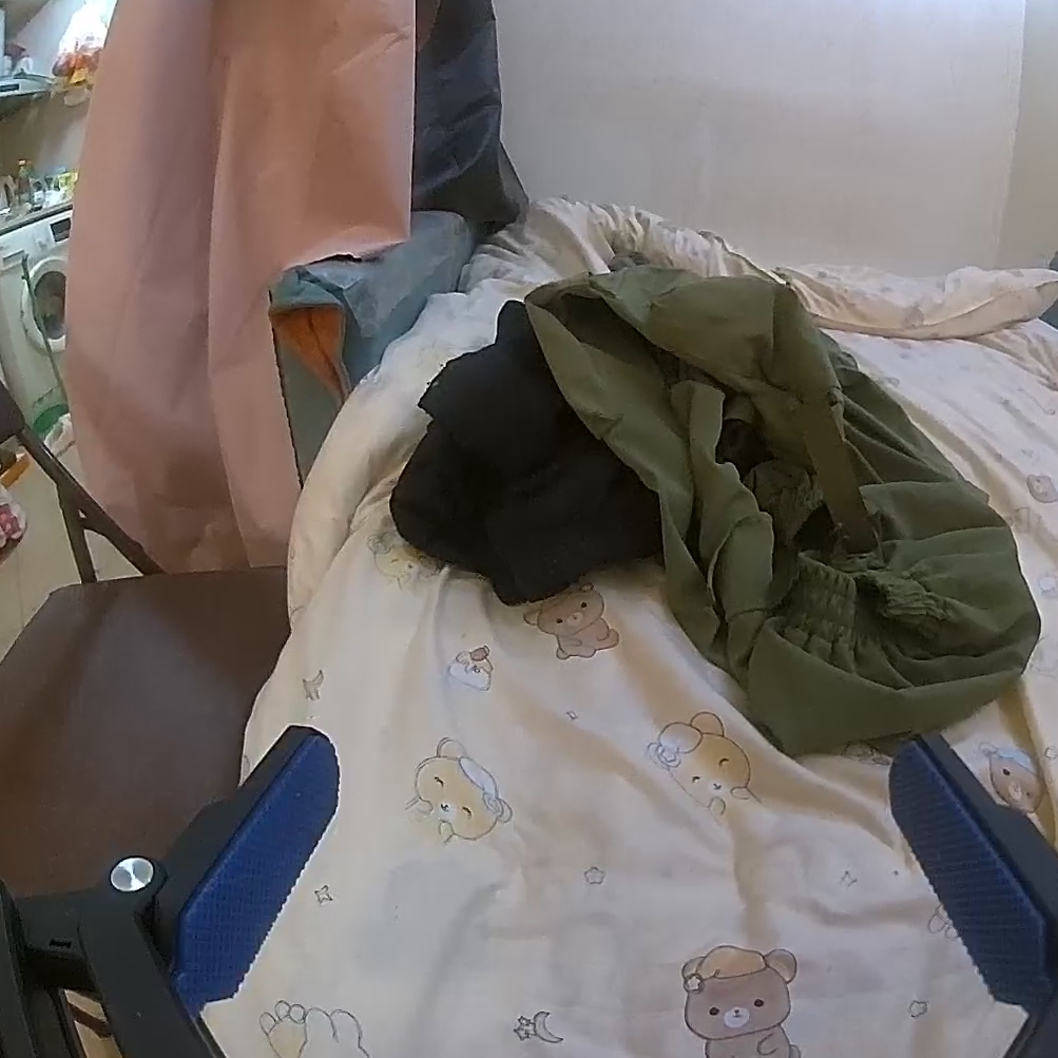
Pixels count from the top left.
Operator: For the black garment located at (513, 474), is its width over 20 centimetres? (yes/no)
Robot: No.
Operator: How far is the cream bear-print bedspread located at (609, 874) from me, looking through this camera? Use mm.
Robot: 290 millimetres.
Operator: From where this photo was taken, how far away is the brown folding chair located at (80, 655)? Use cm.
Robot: 43.5 centimetres.
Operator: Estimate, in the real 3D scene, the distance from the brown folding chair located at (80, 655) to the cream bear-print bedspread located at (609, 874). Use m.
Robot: 0.504 metres.
